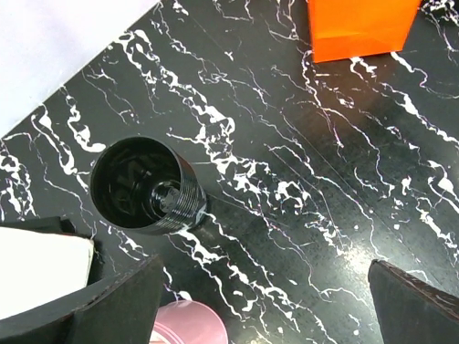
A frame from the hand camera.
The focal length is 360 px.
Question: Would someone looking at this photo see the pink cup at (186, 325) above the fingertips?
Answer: no

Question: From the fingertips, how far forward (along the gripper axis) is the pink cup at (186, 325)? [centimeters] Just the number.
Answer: 6.4

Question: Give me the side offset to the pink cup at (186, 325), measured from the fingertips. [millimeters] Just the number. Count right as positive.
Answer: -81

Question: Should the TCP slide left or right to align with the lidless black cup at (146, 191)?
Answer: left

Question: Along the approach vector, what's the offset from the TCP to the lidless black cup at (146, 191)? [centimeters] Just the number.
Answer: 20.3

